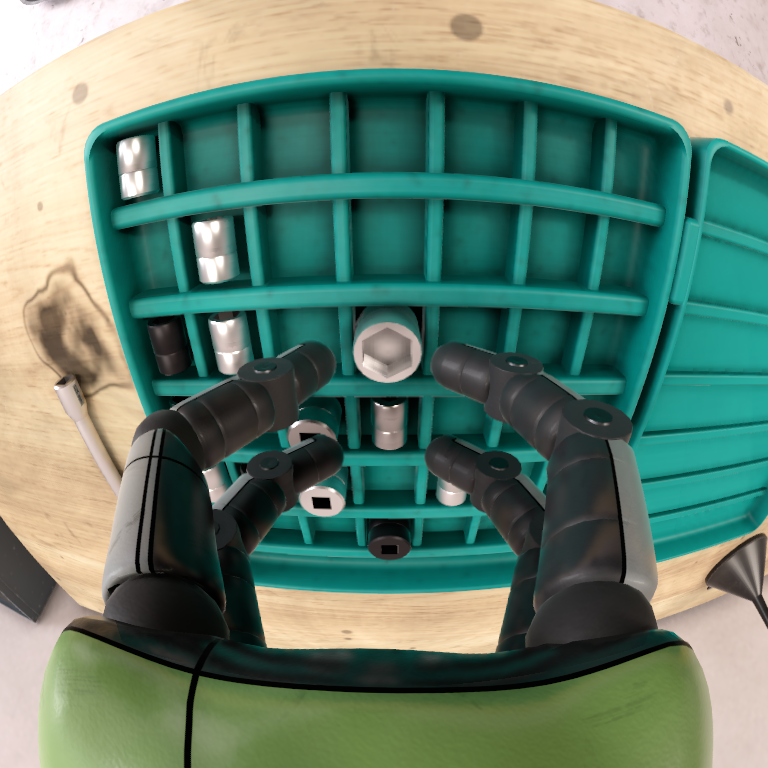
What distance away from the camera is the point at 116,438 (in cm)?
22.7

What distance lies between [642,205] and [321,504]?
21.2cm

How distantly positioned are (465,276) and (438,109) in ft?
0.23

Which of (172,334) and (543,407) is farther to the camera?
(172,334)

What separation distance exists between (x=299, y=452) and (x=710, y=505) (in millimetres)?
339

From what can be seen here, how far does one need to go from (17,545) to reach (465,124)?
781 millimetres

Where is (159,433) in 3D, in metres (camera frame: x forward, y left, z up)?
(0.071, 0.047, -0.010)

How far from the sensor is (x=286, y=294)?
0.483 feet

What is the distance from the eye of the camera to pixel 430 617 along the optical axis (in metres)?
0.35

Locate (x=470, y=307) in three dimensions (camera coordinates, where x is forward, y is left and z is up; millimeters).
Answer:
(166, -38, 34)

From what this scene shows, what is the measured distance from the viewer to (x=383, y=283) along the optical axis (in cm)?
14.7

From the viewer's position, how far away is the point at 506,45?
0.11m

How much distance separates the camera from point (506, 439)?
19.7 centimetres

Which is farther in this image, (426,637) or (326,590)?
(426,637)

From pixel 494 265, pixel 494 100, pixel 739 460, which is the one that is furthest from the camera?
pixel 739 460

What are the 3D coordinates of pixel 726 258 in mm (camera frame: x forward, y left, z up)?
(140, -181, 66)

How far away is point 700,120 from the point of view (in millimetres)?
117

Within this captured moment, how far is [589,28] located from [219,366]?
0.23 m

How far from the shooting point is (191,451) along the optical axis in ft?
0.25

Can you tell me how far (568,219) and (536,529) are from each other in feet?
0.41

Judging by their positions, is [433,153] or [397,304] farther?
[397,304]

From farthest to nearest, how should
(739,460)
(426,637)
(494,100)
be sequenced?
(426,637), (739,460), (494,100)

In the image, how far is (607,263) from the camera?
0.498 feet
